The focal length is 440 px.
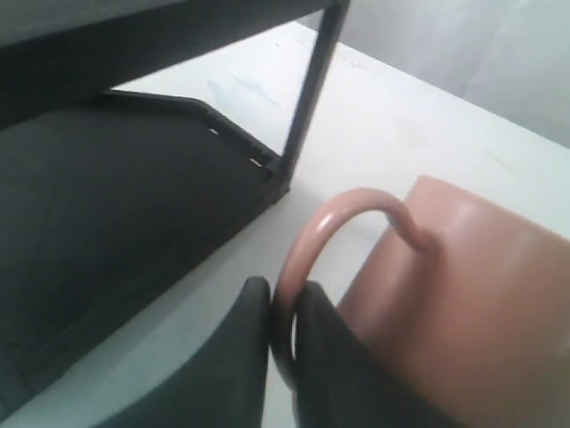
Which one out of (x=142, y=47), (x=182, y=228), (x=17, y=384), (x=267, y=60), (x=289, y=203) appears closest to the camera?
(x=142, y=47)

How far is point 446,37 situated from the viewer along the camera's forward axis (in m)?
0.56

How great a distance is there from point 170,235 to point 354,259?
0.13 metres

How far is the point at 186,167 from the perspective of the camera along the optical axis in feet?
1.09

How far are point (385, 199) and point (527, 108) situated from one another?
0.54m

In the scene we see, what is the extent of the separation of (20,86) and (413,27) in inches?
21.78

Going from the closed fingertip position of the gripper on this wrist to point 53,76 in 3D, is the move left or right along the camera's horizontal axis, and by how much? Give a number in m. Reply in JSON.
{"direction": "left", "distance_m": 0.061}

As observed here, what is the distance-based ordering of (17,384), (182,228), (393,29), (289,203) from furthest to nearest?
(393,29) > (289,203) > (182,228) > (17,384)

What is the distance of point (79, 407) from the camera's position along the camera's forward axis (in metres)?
0.22

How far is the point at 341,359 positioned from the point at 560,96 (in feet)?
1.91

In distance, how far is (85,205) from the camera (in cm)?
28.6

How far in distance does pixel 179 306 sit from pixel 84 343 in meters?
0.06

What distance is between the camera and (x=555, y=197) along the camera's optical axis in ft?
1.47

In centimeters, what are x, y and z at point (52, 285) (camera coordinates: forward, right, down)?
(24.4, -12.7, 4.9)

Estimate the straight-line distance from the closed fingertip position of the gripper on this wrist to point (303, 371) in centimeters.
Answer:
4.5

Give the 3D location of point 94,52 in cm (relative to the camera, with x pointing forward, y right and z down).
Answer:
(12.4, -5.3, -4.0)

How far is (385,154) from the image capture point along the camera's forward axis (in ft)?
1.40

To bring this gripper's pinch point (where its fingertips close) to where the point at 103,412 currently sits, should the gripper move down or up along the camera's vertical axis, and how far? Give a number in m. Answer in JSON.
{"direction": "down", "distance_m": 0.075}

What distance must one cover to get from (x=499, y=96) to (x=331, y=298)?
418 mm

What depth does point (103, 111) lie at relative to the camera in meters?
0.35

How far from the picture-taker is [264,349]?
0.268 ft

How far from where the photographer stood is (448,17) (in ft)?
1.80

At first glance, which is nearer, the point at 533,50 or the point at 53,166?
the point at 53,166

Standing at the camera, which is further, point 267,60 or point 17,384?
point 267,60

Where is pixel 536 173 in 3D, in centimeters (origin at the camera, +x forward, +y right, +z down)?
(46.9, 26.7, -2.4)

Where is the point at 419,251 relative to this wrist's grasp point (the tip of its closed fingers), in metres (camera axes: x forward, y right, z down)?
(0.004, 0.039, -0.016)
